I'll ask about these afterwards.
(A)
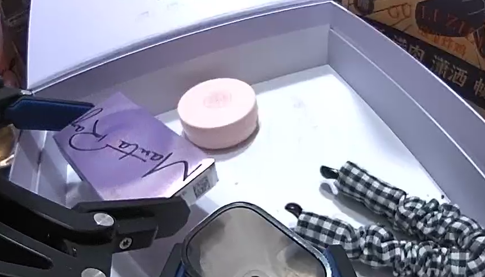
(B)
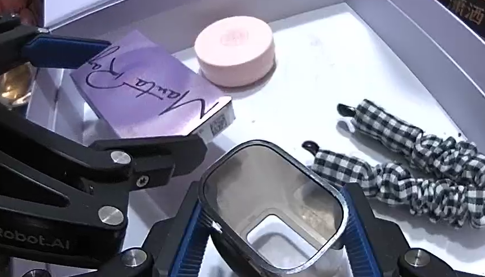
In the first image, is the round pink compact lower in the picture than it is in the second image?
Yes
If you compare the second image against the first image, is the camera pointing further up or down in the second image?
Down
